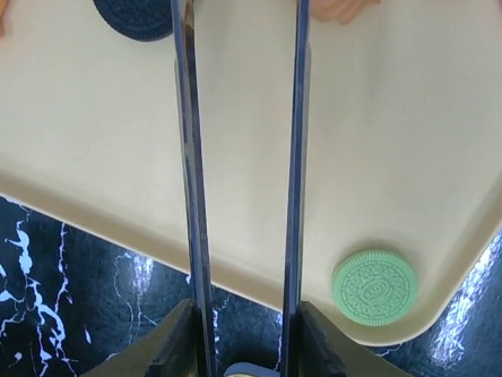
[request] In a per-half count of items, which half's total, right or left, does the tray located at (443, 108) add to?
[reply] right
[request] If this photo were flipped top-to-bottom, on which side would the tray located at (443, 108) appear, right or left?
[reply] right
